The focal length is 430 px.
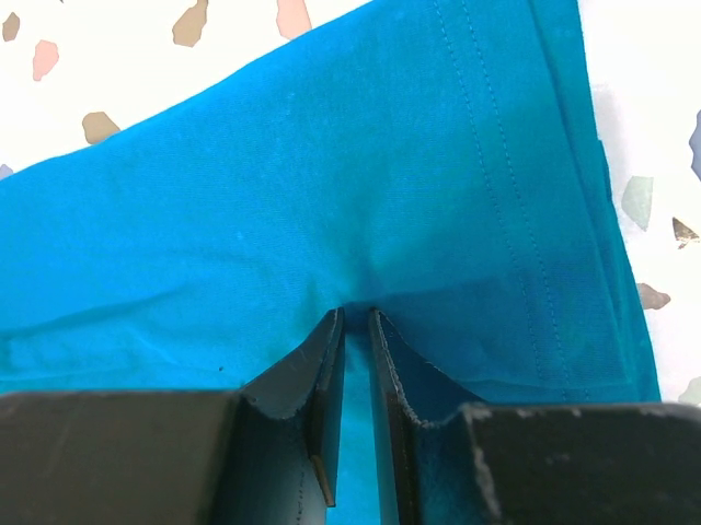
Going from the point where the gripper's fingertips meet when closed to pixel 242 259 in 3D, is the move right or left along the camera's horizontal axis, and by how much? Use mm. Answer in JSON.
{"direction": "left", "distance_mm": 43}

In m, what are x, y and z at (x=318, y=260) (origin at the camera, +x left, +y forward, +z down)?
(0.014, 0.152, -0.003)

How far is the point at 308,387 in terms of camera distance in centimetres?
8.2

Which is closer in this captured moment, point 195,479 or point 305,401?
point 195,479

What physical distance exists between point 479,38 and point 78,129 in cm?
16.5

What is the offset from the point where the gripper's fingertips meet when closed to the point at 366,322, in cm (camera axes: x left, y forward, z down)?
(-0.4, 0.1, 0.1)

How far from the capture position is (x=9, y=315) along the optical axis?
0.22 meters

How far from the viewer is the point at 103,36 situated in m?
0.16

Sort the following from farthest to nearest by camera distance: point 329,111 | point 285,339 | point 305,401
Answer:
point 285,339, point 329,111, point 305,401

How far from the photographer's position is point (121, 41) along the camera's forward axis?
160 millimetres

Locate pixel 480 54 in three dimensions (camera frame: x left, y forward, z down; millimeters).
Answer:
(-32, 115, -58)

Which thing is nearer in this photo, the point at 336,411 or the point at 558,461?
the point at 558,461

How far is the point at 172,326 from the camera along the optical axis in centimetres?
18.5

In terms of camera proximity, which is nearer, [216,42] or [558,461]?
[558,461]

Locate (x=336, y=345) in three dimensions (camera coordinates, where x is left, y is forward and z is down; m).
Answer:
(0.006, 0.112, 0.020)

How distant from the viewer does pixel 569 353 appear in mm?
128

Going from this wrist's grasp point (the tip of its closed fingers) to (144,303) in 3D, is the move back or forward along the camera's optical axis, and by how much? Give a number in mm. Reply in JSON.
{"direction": "forward", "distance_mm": 38}

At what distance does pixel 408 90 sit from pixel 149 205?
0.11 m

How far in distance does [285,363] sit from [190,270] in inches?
3.71

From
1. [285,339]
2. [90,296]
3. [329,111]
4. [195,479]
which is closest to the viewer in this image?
[195,479]

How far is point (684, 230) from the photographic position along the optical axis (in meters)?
0.11

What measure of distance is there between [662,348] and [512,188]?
0.06 m

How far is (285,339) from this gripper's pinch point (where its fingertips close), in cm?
3.4

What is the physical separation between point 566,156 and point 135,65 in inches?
6.10

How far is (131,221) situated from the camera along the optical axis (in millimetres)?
174

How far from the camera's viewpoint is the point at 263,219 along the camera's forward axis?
0.15 meters

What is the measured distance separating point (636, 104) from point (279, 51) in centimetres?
10.2
